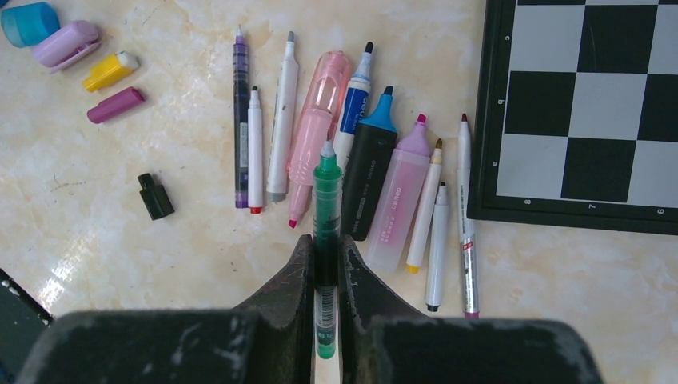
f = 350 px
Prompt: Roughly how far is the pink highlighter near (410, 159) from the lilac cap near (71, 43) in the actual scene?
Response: Going straight from the pink highlighter near (410, 159) to the lilac cap near (71, 43) covers 0.241 m.

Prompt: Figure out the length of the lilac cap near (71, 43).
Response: The longest visible dimension of the lilac cap near (71, 43) is 0.045 m.

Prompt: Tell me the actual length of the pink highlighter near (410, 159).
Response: Physically, the pink highlighter near (410, 159) is about 0.102 m in length.

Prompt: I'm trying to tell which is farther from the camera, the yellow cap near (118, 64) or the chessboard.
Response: Given the yellow cap near (118, 64) and the chessboard, the farther one from the lens is the yellow cap.

